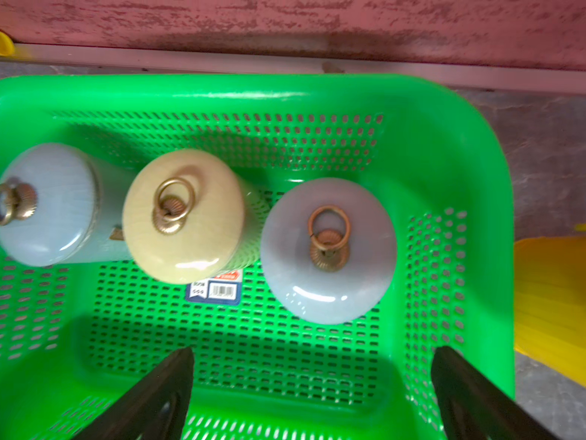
- Up or down in the image: which way must the green basket @ (62, 333) move to reach the tea canister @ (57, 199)?
- up
- To bring the tea canister into line with the stationary gripper, toward which side of the picture should it be moved?
- right
- versus the green basket @ (62, 333), is the tea canister farther or closer in camera depth?
- closer
